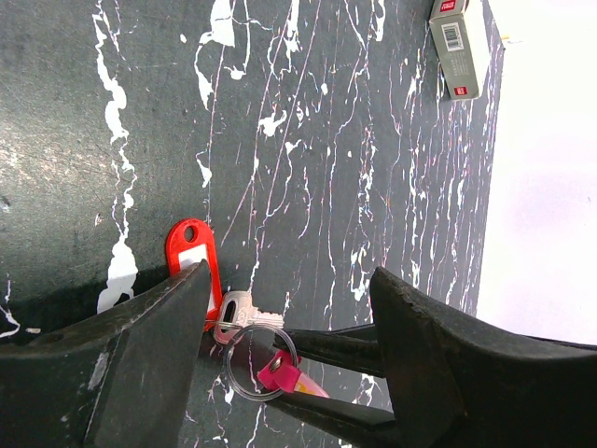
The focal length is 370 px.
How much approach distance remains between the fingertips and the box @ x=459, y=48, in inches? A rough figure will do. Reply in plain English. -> Ignoring sideways offset, the box @ x=459, y=48 is ahead of the fingertips along the tool axis by 11 in.
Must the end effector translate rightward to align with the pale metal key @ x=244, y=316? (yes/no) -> No
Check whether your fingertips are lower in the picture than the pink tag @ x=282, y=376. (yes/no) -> No.
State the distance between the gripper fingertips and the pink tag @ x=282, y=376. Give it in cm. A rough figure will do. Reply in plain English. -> Measured at the fingertips, my distance to the pink tag @ x=282, y=376 is 4 cm.
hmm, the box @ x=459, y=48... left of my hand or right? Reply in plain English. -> Measured against the claw, the box @ x=459, y=48 lies right.
